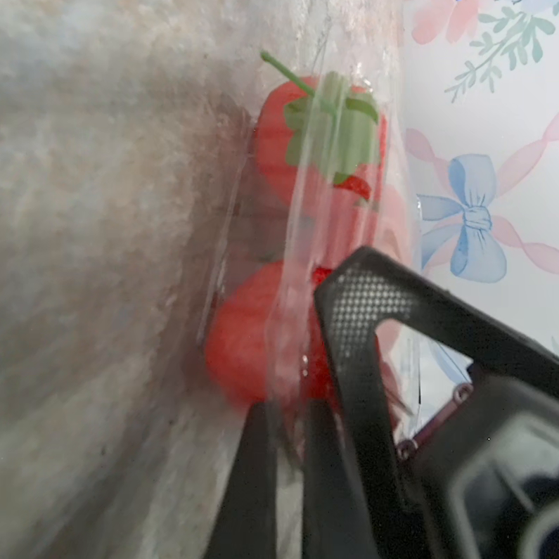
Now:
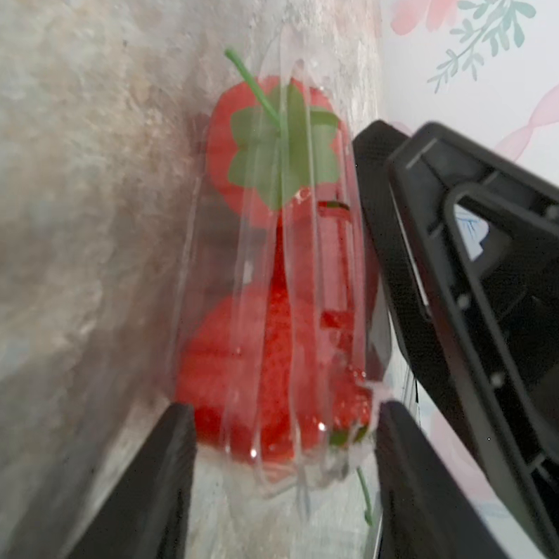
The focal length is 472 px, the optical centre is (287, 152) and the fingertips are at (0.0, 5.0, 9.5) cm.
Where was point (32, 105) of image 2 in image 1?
[142, 109]
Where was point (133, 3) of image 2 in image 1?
[212, 20]
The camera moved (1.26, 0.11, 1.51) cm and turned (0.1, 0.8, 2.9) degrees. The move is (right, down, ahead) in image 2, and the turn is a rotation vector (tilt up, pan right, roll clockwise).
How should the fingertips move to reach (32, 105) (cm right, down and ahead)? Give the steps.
In image 1: (142, 109)
Lens distortion: small
Corrected for the turn = (142, 109) rotated by (-0.1, -0.8, -2.9) degrees = (133, 117)
Parallax in x = 133 - 32 = 101 px
Pixels from centre = 133 - 287 = -154 px
Depth = (focal length * move right - pixels from centre * move ahead) / parallax = (472 * 1.26 - (-154) * 1.51) / 101 = (594.72 - (-232.54)) / 101 = 827.26 / 101 = 8.2 cm
Right of the camera = (x - centre x) * depth / focal length = (32 - 287) * 8.2 / 472 = -4.4 cm
Down from the camera = (y - centre y) * depth / focal length = (105 - 152) * 8.2 / 472 = -0.8 cm
Offset = (right, down, depth) - fingertips = (-4.4, -0.8, 8.2) - (0.0, 5.0, 9.5) = (-4.4, -5.8, -1.3) cm
Is that point where the fingertips would close? no
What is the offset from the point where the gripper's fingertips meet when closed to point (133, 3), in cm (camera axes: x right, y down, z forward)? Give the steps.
In image 1: (212, 20)
Lens distortion: small
Corrected for the turn = (212, 20) rotated by (-0.1, -0.8, -2.9) degrees = (199, 25)
Parallax in x = 199 - 133 = 66 px
Pixels from centre = 199 - 287 = -88 px
Depth = (focal length * move right - pixels from centre * move ahead) / parallax = (472 * 1.26 - (-88) * 1.51) / 66 = (594.72 - (-132.88)) / 66 = 727.6 / 66 = 11.0 cm
Right of the camera ~ -3.6 cm
Down from the camera ~ -3.2 cm
Offset = (right, down, depth) - fingertips = (-3.6, -3.2, 11.0) - (0.0, 5.0, 9.5) = (-3.6, -8.2, 1.5) cm
Is that point where the fingertips would close? no
